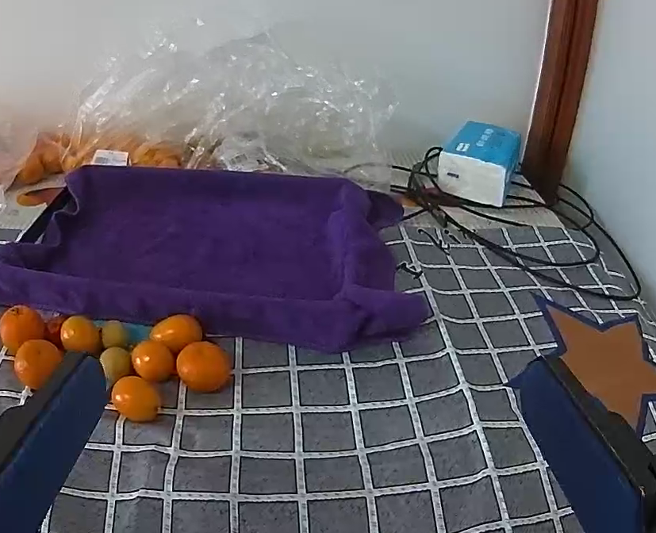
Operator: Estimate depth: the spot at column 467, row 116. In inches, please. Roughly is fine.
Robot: Approximately 28 inches.
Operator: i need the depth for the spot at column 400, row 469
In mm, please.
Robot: Approximately 309 millimetres.
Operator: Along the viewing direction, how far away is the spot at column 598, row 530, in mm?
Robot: Approximately 72 millimetres.
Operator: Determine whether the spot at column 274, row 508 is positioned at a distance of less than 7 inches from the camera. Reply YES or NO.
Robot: NO.
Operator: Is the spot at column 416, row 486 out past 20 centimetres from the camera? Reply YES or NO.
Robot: YES.
